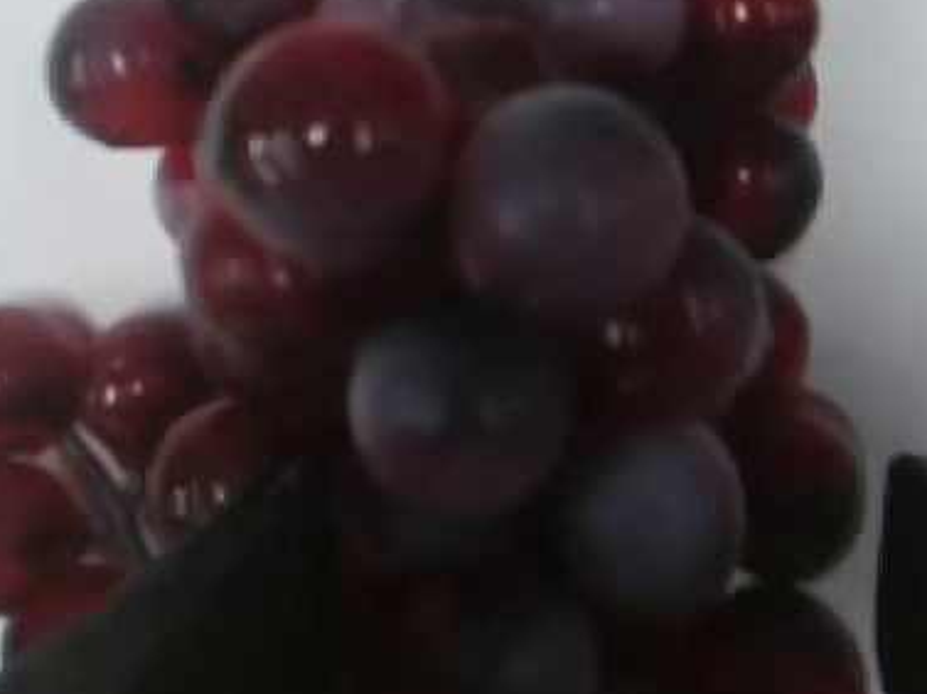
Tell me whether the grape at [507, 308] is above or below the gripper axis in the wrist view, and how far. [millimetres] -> 35 mm up.
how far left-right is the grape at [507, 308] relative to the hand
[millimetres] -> 8 mm left.
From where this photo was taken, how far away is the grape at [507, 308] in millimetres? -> 97 mm.
